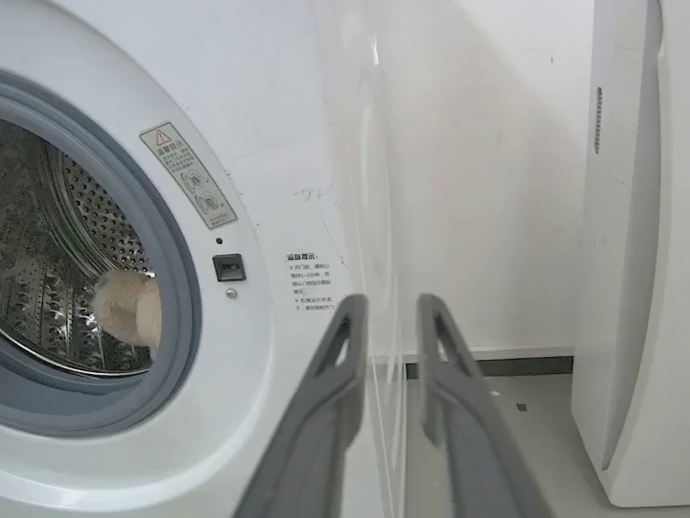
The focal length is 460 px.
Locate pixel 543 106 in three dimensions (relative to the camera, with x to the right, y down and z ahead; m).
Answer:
(0.332, -0.256, 0.753)

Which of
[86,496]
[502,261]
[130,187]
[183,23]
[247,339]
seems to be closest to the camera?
[183,23]

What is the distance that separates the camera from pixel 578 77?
0.728 m

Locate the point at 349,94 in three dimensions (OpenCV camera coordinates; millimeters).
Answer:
(4, -134, 382)

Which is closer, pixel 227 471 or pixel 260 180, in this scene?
pixel 260 180

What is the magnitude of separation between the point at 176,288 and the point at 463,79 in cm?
59.7

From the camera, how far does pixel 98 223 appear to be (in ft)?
2.605

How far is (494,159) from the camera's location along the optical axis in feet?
2.609

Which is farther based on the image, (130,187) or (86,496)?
(86,496)

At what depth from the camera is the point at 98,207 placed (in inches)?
30.53

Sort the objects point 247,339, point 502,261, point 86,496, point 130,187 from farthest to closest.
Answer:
1. point 502,261
2. point 86,496
3. point 247,339
4. point 130,187

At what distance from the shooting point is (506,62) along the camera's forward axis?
74.1 cm

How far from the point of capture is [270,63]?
11.55 inches

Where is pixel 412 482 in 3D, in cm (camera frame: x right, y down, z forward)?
(10.8, 36.2, 71.8)

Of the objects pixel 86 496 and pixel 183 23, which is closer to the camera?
pixel 183 23

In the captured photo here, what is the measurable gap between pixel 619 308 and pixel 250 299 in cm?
43.6

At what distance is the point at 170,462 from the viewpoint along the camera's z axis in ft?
1.505

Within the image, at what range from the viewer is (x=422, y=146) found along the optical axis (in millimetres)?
806

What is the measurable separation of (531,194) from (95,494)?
766mm

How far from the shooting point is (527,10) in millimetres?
711

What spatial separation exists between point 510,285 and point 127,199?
710 mm

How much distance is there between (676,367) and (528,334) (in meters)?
0.407

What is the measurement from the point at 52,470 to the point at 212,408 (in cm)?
21.6
